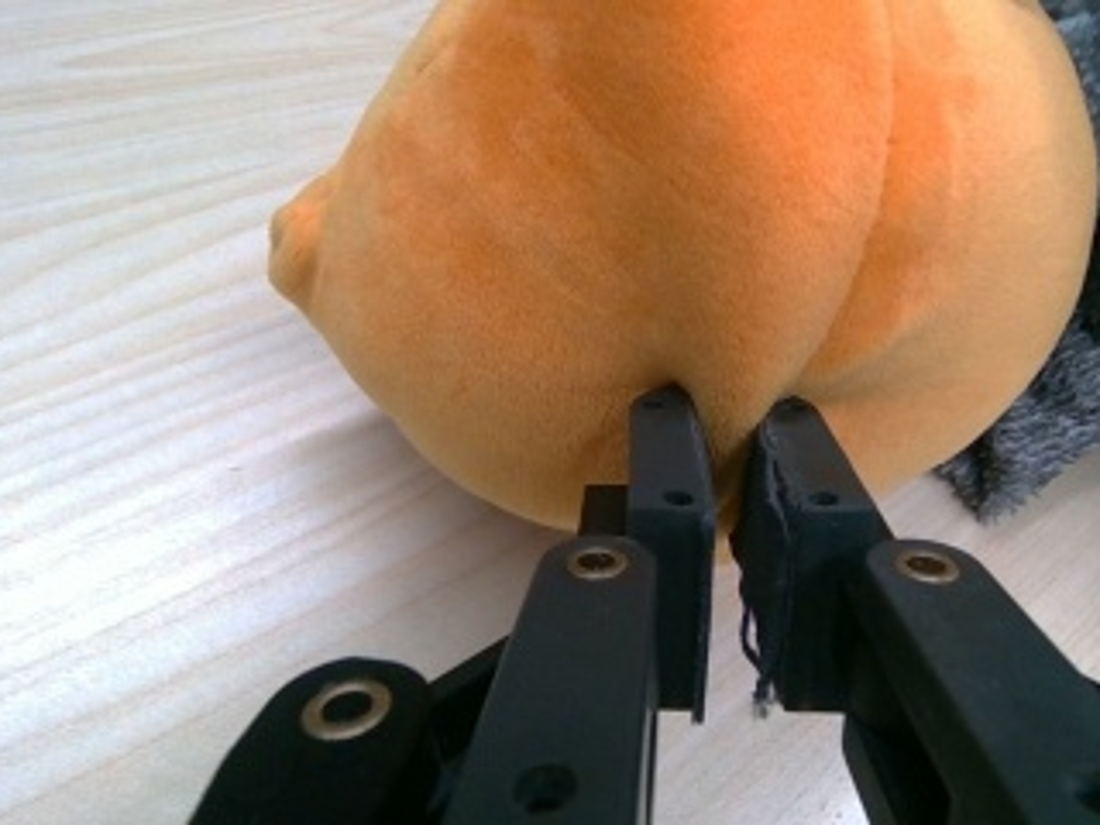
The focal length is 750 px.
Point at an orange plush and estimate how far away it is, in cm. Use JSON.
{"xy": [737, 197], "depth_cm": 10.2}
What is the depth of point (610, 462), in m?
0.11
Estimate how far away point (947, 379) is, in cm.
11.5
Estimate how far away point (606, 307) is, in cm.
9.5
